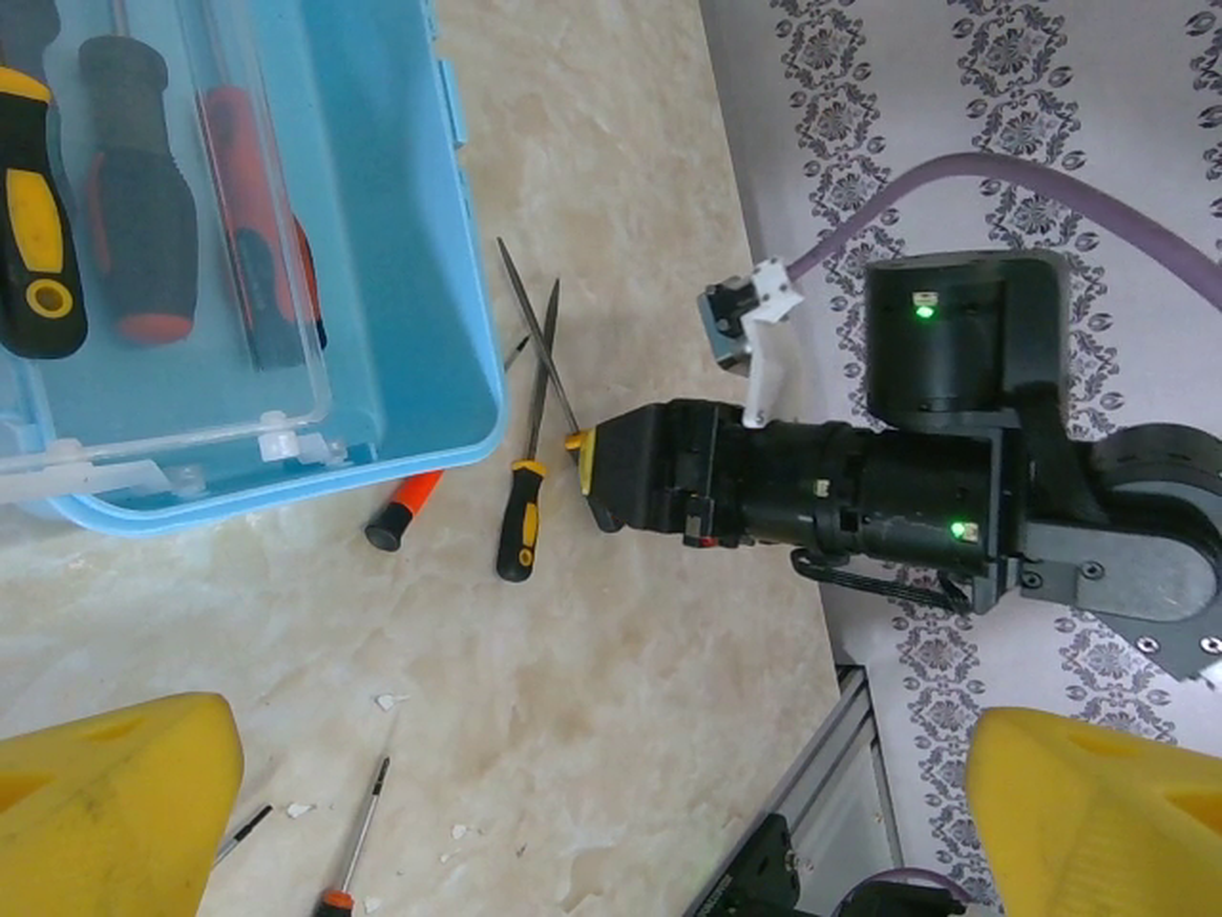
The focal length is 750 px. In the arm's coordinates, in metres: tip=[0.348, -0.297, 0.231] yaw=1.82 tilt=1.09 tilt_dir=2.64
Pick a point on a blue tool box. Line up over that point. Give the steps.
Blue tool box: at (270, 428)
Where the gripper would land: (31, 686)
Offset right in the picture ≈ 0.014 m
Offset up in the picture ≈ 0.066 m
Picture right, in the arm's axes = (cos(yaw), sin(yaw)) = (cos(1.82), sin(1.82)) = (-0.247, 0.969)
Picture up, in the arm's axes = (-sin(yaw), cos(yaw)) = (-0.969, -0.247)
Move = offset right · picture right + offset up · picture up = 0.014 · (-0.247, 0.969) + 0.066 · (-0.969, -0.247) = (-0.067, -0.003) m
Goal = tip + move = (0.348, -0.297) + (-0.067, -0.003) = (0.281, -0.300) m
Distance to move = √((-0.067)² + (-0.003)²) = 0.067 m
Lined up before the move (within 0.02 m)? 0.067 ≥ 0.02, so no
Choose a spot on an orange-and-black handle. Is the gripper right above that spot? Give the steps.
Orange-and-black handle: at (44, 325)
Where the gripper would land: (31, 686)
Offset right in the picture ≈ -0.035 m
Offset up in the picture ≈ 0.079 m
Picture right, in the arm's axes = (cos(yaw), sin(yaw)) = (cos(1.82), sin(1.82)) = (-0.247, 0.969)
Picture up, in the arm's axes = (-sin(yaw), cos(yaw)) = (-0.969, -0.247)
Move = offset right · picture right + offset up · picture up = -0.035 · (-0.247, 0.969) + 0.079 · (-0.969, -0.247) = (-0.068, -0.053) m
Goal = tip + move = (0.348, -0.297) + (-0.068, -0.053) = (0.280, -0.350) m
Distance to move = √((-0.068)² + (-0.053)²) = 0.086 m
Lined up (within 0.02 m)? 0.086 ≥ 0.02, so no
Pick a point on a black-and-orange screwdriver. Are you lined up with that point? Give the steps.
Black-and-orange screwdriver: at (142, 205)
Where the gripper would land: (31, 686)
Offset right in the picture ≈ -0.002 m
Offset up in the picture ≈ 0.150 m
Picture right, in the arm's axes = (cos(yaw), sin(yaw)) = (cos(1.82), sin(1.82)) = (-0.247, 0.969)
Picture up, in the arm's axes = (-sin(yaw), cos(yaw)) = (-0.969, -0.247)
Move = offset right · picture right + offset up · picture up = -0.002 · (-0.247, 0.969) + 0.150 · (-0.969, -0.247) = (-0.145, -0.039) m
Goal = tip + move = (0.348, -0.297) + (-0.145, -0.039) = (0.203, -0.336) m
Distance to move = √((-0.145)² + (-0.039)²) = 0.150 m
Lined up (within 0.02 m)? 0.150 ≥ 0.02, so no
